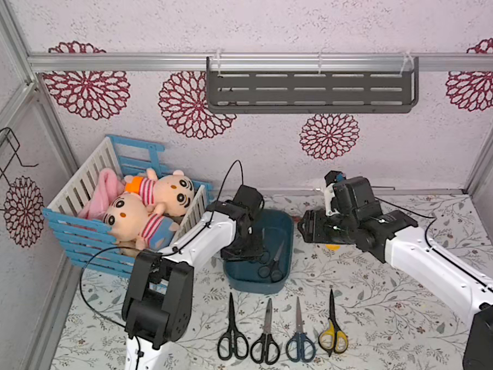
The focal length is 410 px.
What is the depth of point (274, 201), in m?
1.225
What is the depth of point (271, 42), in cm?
94.9
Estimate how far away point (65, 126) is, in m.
1.097
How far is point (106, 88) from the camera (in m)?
1.022
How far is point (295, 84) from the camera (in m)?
0.957
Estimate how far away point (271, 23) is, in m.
0.914
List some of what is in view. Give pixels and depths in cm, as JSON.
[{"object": "all black scissors", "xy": [232, 342], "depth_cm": 93.0}, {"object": "small black handled scissors", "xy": [276, 275], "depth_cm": 104.8}, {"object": "yellow black scissors", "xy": [332, 339], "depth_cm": 93.5}, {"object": "blue handled scissors", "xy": [301, 346], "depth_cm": 92.8}, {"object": "black handled steel scissors", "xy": [266, 348], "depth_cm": 92.3}, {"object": "pink plush toy", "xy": [111, 188], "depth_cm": 105.9}]
